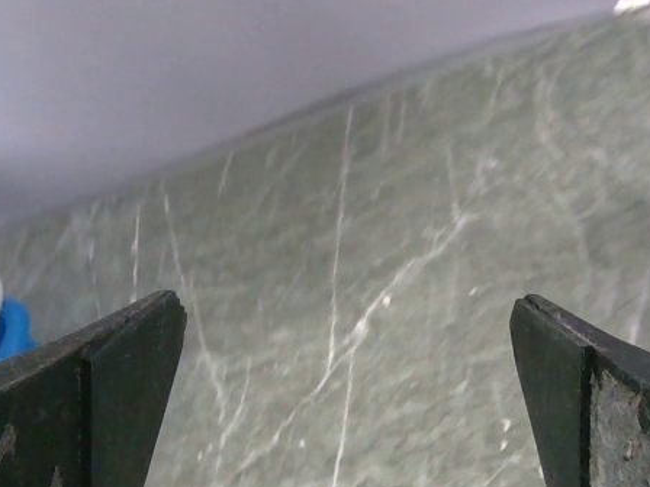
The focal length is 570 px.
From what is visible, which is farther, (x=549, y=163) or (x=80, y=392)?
(x=549, y=163)

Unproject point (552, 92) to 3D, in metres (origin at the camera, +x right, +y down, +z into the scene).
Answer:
(0.235, -0.157, 0.572)

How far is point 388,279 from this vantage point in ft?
1.720

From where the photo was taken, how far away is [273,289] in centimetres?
56.1

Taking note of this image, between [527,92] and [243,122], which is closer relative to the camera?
[527,92]

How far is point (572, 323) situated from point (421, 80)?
567 mm

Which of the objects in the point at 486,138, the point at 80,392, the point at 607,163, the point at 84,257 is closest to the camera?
the point at 80,392

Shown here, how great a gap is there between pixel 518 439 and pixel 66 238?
55.5 cm

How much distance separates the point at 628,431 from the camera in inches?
3.34

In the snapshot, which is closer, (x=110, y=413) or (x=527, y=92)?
(x=110, y=413)

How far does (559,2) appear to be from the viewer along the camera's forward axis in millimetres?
608

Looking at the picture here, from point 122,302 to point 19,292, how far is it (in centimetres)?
15.0

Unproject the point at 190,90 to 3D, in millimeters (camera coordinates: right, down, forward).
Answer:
(-148, -169, 640)

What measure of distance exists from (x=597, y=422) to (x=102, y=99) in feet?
2.091

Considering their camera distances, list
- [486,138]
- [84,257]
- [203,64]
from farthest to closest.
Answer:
[84,257] > [203,64] > [486,138]

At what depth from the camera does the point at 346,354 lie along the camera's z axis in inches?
19.67

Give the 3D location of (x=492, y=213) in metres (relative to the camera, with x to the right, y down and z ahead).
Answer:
(0.157, -0.028, 0.522)

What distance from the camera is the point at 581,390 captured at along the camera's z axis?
0.103m

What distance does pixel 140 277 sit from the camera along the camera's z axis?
2.063ft

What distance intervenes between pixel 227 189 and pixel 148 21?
19.0cm

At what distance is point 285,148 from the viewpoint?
0.658 m

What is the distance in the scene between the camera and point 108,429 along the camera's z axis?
107mm

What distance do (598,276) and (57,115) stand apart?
0.575 meters
